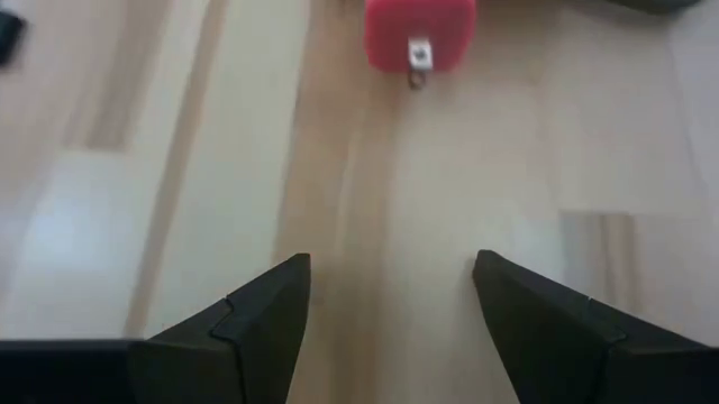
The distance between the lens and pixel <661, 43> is 12.0 cm.
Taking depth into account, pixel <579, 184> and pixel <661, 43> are 6.0 cm apart.
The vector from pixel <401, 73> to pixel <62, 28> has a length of 12.4 cm.
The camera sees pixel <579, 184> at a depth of 11.0 cm.
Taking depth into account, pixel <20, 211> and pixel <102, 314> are 4.5 cm apart.
